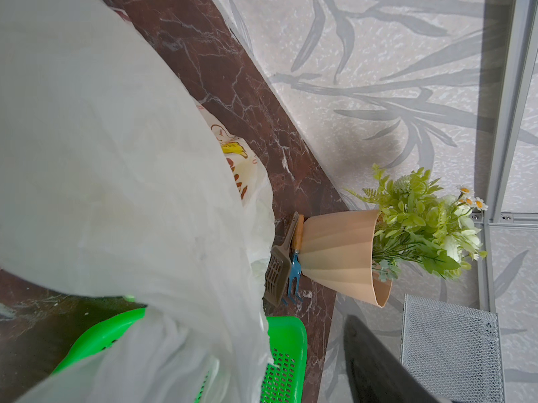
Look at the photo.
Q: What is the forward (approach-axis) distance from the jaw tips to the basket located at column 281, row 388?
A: about 0.16m
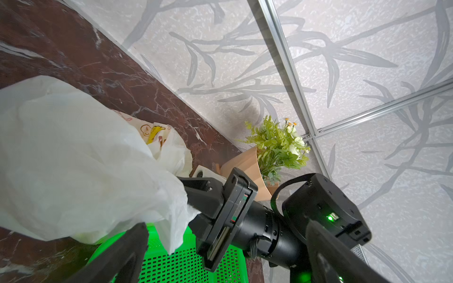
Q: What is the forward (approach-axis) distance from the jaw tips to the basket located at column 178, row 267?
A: about 0.14m
